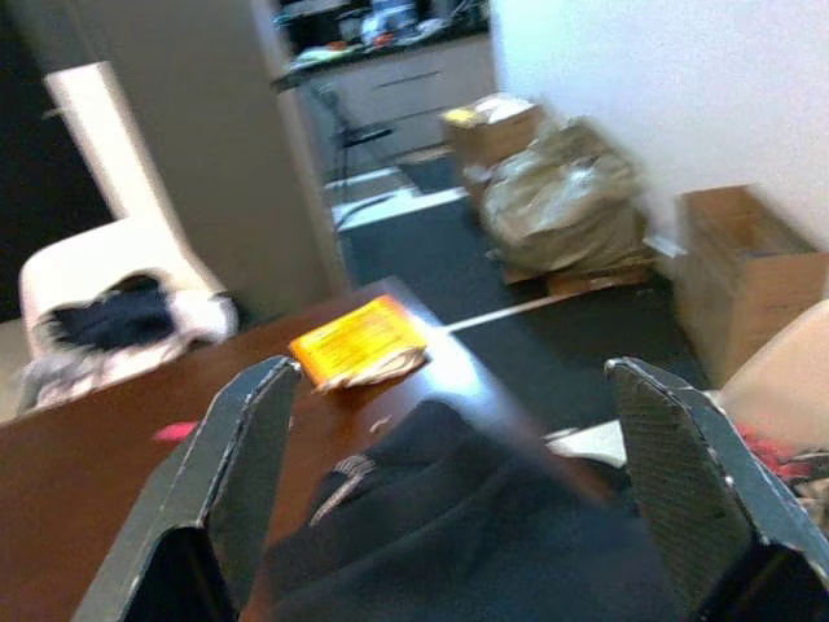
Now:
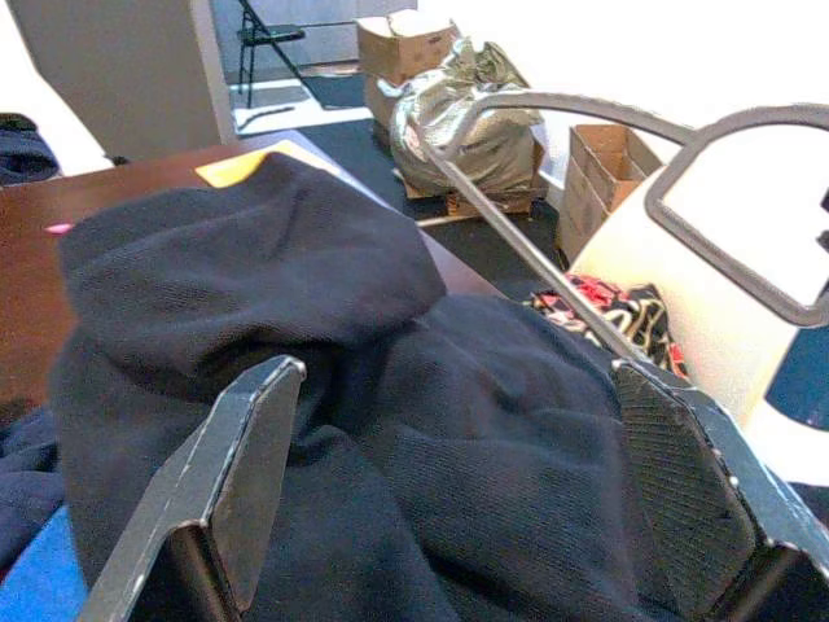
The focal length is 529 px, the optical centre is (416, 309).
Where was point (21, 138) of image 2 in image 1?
[147, 299]
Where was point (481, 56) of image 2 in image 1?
[567, 134]
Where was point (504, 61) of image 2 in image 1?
[593, 137]
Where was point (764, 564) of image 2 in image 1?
on the gripper
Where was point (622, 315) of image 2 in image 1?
hidden
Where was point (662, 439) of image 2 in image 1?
on the gripper
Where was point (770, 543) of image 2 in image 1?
on the gripper
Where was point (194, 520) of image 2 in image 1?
on the gripper
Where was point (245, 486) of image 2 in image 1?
on the gripper
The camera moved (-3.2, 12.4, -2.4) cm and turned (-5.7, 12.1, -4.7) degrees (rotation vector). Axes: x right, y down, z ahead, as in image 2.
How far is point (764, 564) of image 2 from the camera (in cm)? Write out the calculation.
Same point in image 1: it moves with the camera, so can't triangulate
Estimated depth ≈ 6.6 cm
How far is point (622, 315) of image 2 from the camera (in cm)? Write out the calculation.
Same point in image 1: hidden, so can't triangulate
Estimated depth ≈ 56.1 cm
